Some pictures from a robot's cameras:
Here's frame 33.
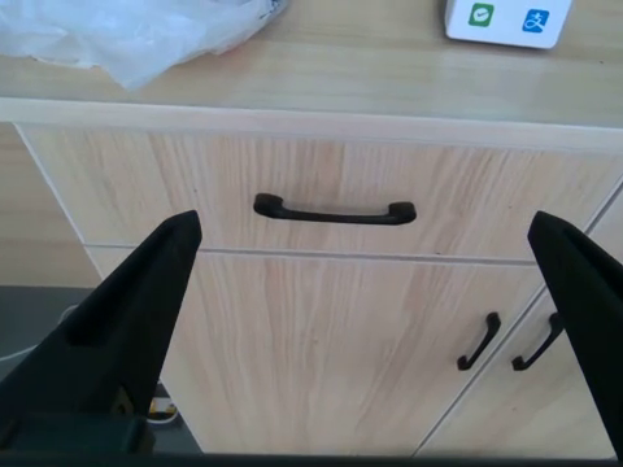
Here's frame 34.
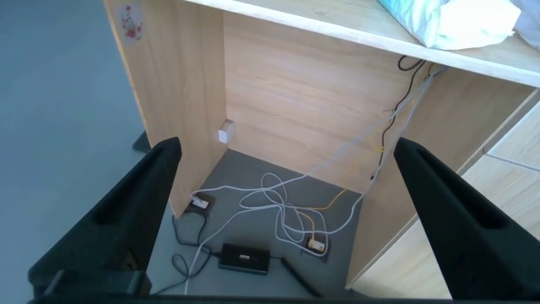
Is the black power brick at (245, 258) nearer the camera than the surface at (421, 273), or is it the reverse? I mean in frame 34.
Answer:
surface at (421, 273)
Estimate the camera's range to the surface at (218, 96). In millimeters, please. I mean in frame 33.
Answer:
280
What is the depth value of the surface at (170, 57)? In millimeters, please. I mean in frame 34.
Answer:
785
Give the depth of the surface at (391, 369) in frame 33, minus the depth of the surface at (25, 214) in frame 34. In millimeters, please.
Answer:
-698
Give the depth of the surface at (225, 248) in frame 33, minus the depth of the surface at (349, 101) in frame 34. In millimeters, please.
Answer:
-685
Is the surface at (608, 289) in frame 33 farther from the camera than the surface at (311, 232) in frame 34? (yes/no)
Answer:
No.
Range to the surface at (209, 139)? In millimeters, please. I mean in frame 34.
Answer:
1244
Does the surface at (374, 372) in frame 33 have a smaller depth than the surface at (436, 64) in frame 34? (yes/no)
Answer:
Yes.
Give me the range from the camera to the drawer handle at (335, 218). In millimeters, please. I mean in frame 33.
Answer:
315
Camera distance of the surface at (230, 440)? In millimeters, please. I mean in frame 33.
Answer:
815
